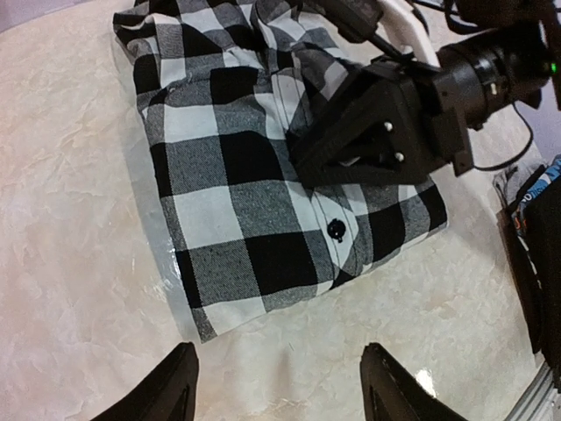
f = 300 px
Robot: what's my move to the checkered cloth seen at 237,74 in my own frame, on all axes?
Left by 0.037 m, up by 0.089 m and forward by 0.205 m.

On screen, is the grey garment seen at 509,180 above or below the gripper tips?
Above.

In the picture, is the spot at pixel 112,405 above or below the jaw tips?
Below.

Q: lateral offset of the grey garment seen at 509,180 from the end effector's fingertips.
Right by 0.317 m.

